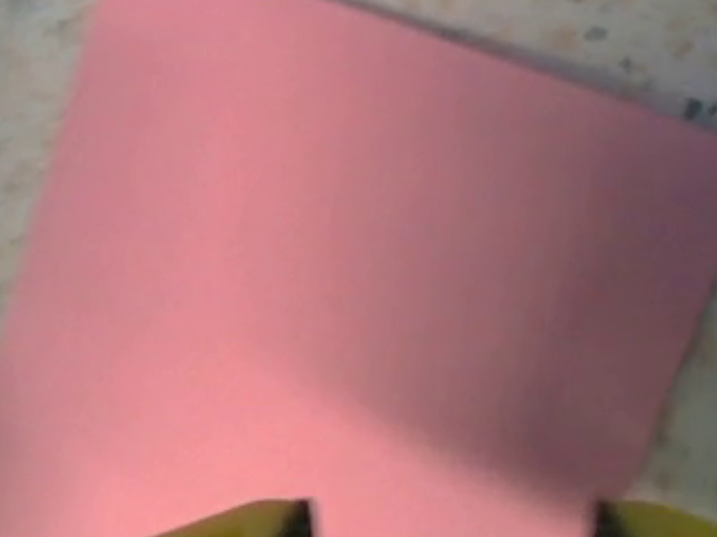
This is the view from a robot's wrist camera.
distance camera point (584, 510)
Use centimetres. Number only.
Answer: 11.3
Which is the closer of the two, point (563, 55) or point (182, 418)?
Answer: point (563, 55)
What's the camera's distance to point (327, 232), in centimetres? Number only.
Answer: 12.4
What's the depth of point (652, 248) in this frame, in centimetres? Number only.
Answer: 10.5
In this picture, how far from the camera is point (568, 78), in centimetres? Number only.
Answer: 10.7
